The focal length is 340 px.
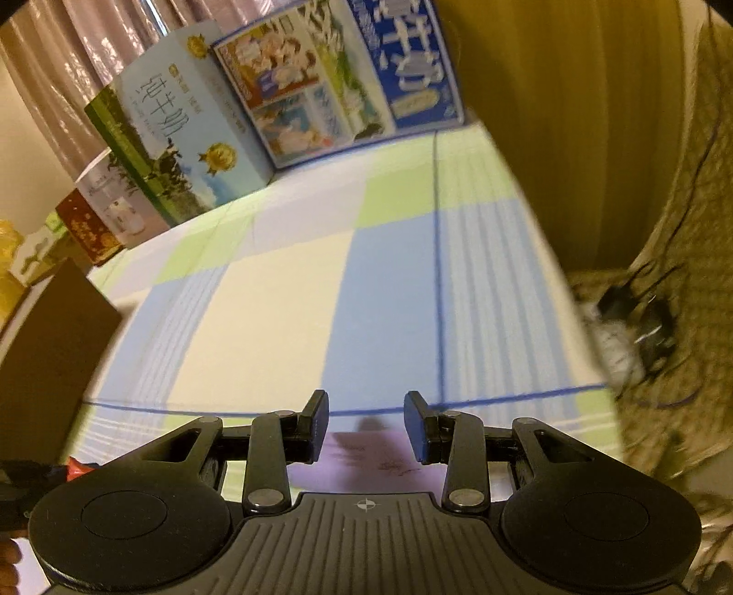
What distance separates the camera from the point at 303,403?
0.208 meters

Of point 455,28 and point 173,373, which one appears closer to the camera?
point 173,373

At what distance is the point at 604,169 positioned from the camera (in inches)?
18.62

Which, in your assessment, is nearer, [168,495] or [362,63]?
[168,495]

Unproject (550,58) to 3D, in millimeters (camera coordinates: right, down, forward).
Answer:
(275, -383, 346)

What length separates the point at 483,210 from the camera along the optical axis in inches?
10.34

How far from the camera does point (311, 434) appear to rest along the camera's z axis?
0.098 metres

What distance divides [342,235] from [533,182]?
1.376 ft

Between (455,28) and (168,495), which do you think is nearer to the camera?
(168,495)

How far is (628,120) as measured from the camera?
1.278 ft

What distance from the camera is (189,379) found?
0.258 m

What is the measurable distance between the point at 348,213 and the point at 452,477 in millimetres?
294

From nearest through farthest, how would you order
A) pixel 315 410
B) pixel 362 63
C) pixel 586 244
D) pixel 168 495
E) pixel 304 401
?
pixel 168 495, pixel 315 410, pixel 304 401, pixel 362 63, pixel 586 244

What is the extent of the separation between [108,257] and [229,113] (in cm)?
41.3

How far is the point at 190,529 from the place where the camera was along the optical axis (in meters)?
0.044

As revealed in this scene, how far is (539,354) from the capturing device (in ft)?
0.572

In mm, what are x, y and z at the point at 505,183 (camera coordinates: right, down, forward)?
(127, -120, 277)

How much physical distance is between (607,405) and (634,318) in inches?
16.31

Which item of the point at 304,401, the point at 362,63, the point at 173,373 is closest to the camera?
the point at 304,401

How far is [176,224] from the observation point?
490mm

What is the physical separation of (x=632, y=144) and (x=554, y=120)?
0.182m

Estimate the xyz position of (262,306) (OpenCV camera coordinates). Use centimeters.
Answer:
(-8.6, -0.8, 28.1)

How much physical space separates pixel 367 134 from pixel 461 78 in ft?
0.583
